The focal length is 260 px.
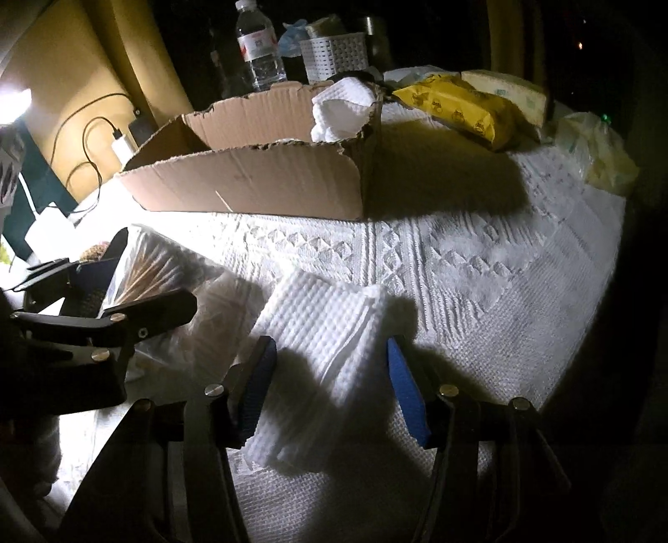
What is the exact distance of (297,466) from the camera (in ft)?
0.296

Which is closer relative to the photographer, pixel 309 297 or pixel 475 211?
pixel 309 297

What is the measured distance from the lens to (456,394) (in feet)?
0.233

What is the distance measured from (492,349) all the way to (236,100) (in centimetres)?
31.7

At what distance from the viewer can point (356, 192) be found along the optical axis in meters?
0.151

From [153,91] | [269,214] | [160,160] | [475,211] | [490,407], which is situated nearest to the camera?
[490,407]

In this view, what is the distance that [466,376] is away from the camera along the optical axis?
108 millimetres

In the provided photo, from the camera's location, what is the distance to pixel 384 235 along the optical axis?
166 millimetres

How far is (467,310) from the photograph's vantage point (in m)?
0.127

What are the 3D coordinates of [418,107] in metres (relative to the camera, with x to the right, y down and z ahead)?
(0.108, -0.206, 0.258)

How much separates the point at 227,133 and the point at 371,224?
0.723 feet

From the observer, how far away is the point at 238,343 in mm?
136

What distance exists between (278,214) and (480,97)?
25.5 cm

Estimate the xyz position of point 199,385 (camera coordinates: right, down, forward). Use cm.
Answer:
(-7.5, 6.4, 12.2)

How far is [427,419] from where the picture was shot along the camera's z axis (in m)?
0.065

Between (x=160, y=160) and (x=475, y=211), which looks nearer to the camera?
(x=475, y=211)

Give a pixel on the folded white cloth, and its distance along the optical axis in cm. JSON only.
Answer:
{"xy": [321, 334], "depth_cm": 12.2}

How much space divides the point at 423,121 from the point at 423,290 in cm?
24.3

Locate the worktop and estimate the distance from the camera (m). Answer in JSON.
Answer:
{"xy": [479, 267], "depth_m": 0.141}
